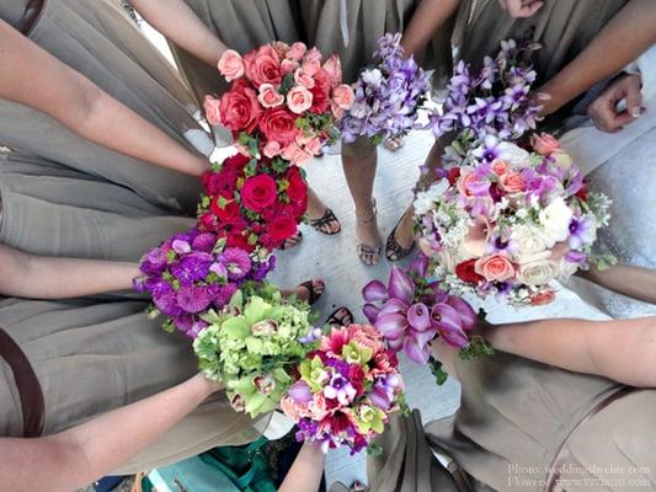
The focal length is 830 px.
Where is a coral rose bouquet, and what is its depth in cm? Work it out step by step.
Location: (511, 220)
Opposite edges: (420, 240), (607, 203)
Span in pixels = √((607 - 420)² + (240 - 203)²) = 191 px
Actual span ≈ 32.0 cm
Depth = focal length × actual span / span in pixels = 830 × 32.0 / 191 = 139.1 cm
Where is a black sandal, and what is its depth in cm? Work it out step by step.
Location: (395, 246)
Opposite edges: (396, 261), (401, 215)
Span in pixels = √((401 - 396)² + (261 - 215)²) = 46 px
Actual span ≈ 12.1 cm
Depth = focal length × actual span / span in pixels = 830 × 12.1 / 46 = 218.3 cm
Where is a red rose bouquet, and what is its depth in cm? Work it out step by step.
Location: (281, 101)
Opposite edges: (206, 99), (352, 102)
Span in pixels = √((352 - 206)² + (102 - 99)²) = 146 px
Actual span ≈ 26.7 cm
Depth = focal length × actual span / span in pixels = 830 × 26.7 / 146 = 151.8 cm
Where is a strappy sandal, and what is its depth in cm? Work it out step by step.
Location: (366, 247)
Opposite edges: (368, 266), (374, 199)
Span in pixels = √((374 - 368)² + (266 - 199)²) = 67 px
Actual span ≈ 17.7 cm
Depth = focal length × actual span / span in pixels = 830 × 17.7 / 67 = 219.3 cm
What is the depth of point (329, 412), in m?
1.412
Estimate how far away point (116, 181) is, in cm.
161.5
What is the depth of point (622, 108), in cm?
151.3
